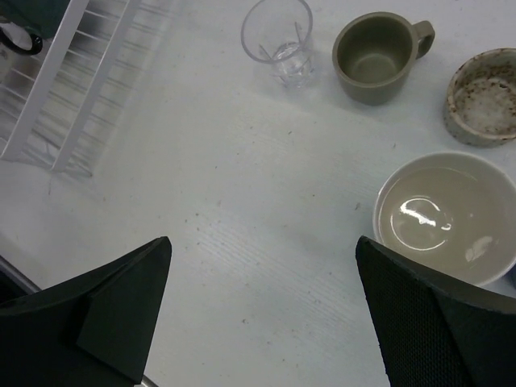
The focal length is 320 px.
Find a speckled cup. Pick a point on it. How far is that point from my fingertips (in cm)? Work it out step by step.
Where the fingertips would meet: pixel (261, 236), depth ≈ 14.9 cm
Speckled cup: pixel (480, 96), depth ≈ 26.6 cm
Ahead = object depth − fingertip depth = 26.6 − 14.9 = 11.7 cm
Right of the fingertips ≈ 18.5 cm
Down from the fingertips ≈ -10.5 cm
Distance = √(ahead² + right² + down²) = √(11.7² + 18.5² + (-10.5)²) = 24.3 cm
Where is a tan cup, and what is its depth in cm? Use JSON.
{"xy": [376, 48], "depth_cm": 29.3}
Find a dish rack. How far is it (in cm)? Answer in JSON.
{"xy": [51, 122], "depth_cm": 43.7}
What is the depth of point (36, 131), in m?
0.44
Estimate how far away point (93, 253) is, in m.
0.39
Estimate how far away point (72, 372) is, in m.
0.07
